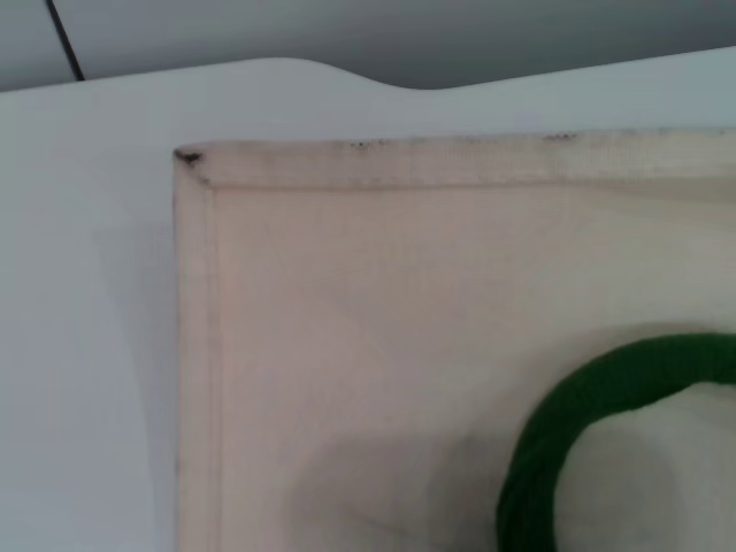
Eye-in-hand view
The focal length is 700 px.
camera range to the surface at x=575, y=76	282 millimetres
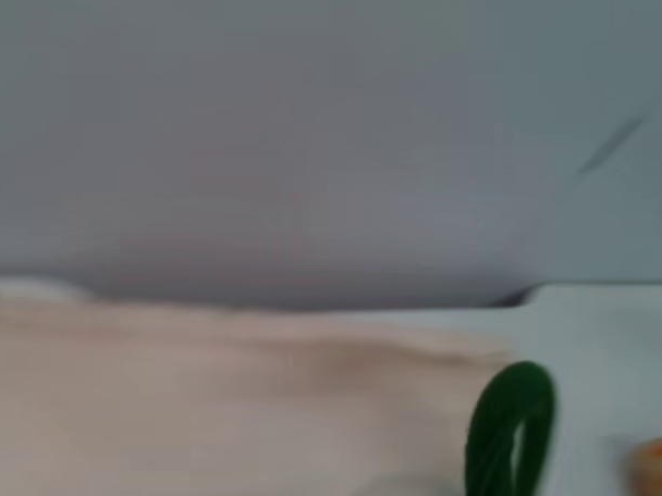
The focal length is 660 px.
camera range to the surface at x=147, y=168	380 millimetres
